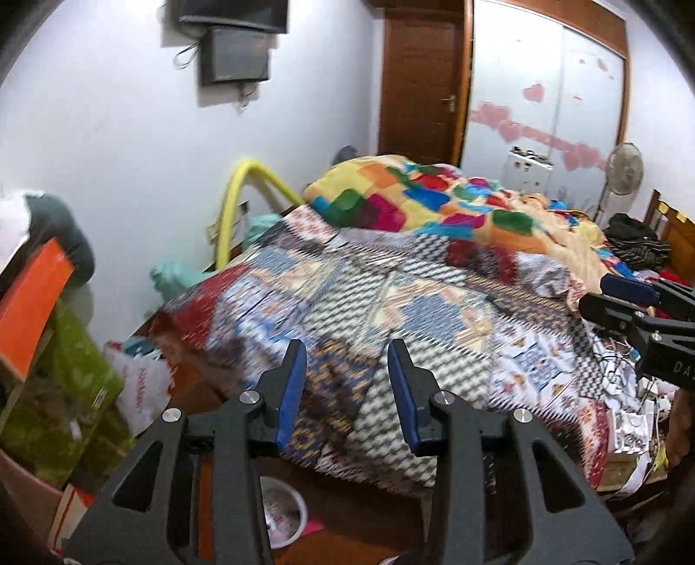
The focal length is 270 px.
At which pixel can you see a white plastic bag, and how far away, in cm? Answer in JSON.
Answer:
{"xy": [143, 387], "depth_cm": 63.9}

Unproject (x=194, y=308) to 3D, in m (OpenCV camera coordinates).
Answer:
(-0.298, 0.054, 0.454)

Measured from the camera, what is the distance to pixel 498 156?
180.3 centimetres

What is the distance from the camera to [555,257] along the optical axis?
0.587 m

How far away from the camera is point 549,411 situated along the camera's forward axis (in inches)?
12.39

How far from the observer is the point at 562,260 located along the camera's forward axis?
58.0 cm

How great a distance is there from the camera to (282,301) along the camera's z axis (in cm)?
47.9

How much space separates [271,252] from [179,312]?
0.851ft

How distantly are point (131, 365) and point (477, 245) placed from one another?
1.115 metres

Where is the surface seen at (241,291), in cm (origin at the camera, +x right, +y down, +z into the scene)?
(-19.8, 2.2, 46.9)

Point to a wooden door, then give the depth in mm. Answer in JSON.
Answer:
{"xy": [419, 83], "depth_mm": 2164}

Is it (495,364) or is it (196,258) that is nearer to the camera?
(495,364)

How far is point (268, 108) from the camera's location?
1.239m

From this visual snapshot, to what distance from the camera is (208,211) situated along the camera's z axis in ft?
3.731

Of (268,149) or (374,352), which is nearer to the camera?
(374,352)

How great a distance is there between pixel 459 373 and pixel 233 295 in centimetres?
41.6

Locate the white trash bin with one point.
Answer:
(282, 515)

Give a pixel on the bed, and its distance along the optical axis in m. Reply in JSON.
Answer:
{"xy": [391, 313], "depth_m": 0.507}

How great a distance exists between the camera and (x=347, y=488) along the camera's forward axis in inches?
23.34

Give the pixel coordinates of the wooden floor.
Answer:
(361, 513)

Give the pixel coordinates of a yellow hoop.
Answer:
[243,191]

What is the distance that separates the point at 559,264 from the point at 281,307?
72.1 cm

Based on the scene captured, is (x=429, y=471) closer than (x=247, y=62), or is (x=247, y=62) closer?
(x=429, y=471)
